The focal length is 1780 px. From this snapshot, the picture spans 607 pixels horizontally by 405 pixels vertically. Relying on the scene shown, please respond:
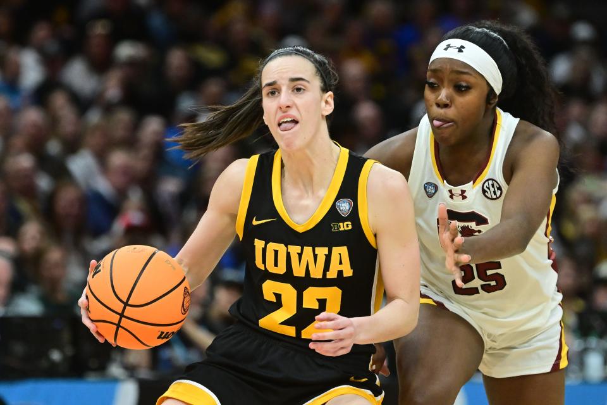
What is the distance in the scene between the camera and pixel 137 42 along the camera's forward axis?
780 inches

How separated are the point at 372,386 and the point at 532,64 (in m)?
2.03

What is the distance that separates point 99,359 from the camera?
1232 centimetres

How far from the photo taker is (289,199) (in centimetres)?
750

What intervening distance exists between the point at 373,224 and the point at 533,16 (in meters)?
16.5

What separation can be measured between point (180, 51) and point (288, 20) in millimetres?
2539

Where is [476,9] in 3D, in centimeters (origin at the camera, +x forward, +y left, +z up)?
(2269, -220, 245)

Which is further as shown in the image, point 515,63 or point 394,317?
point 515,63

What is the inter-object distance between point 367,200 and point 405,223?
0.19 metres

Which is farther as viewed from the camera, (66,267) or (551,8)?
(551,8)

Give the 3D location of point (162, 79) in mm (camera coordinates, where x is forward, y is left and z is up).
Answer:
(19578, 1550, 1349)

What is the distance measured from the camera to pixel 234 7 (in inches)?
855

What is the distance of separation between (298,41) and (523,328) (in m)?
12.6

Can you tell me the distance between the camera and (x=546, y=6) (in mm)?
24500

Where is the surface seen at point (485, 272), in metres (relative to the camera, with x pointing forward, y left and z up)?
(8.14, -0.83, -0.32)

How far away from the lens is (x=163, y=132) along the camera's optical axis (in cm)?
1802

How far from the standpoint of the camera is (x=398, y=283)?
7.08 m

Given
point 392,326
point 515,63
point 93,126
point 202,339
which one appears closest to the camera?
point 392,326

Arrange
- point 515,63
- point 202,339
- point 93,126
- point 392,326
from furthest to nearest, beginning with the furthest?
point 93,126 > point 202,339 > point 515,63 > point 392,326

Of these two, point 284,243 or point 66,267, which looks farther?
point 66,267

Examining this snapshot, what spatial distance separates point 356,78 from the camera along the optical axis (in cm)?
1977

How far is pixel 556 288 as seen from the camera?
29.1 ft

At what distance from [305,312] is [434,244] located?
1.33m
